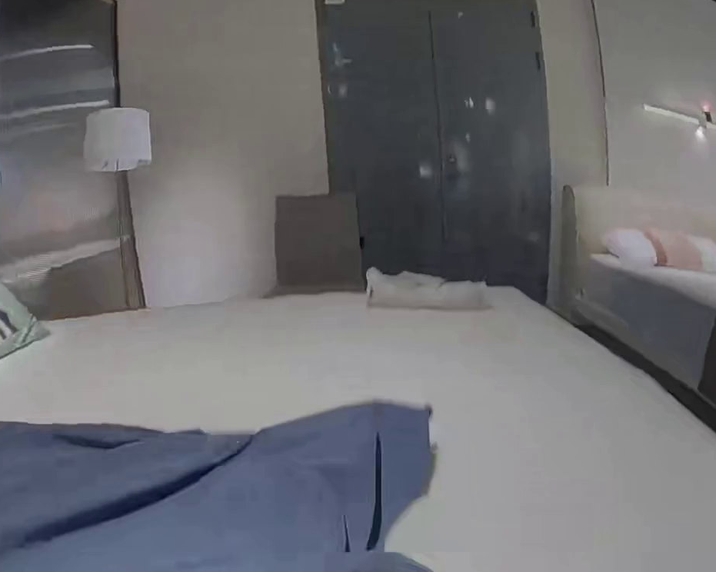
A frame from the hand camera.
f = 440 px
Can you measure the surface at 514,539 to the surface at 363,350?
~49.2 cm
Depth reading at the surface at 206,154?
~273.6 cm
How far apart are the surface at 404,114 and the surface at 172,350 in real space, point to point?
~237.1 cm
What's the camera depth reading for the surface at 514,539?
~28.7 cm
